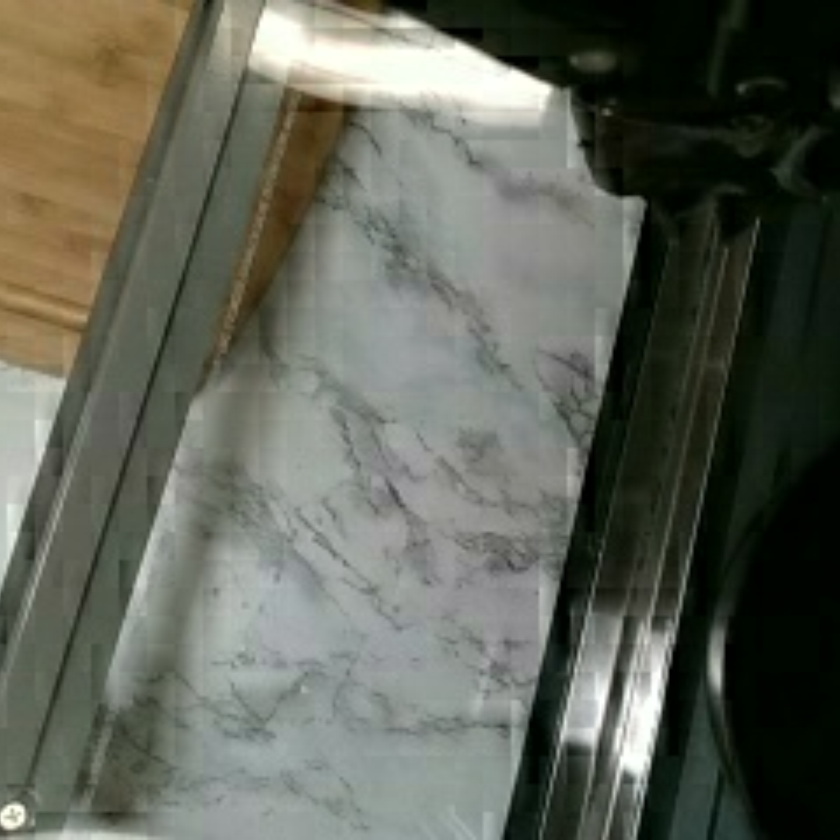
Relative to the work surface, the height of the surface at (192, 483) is 0 millimeters.
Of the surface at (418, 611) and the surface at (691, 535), the surface at (418, 611) is lower.
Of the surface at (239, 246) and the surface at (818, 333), the surface at (818, 333) is lower.
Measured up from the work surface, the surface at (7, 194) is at 18 millimeters.
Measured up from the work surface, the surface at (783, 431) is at 34 millimeters.
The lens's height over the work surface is 376 millimeters.
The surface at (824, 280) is 30 millimeters above the work surface.
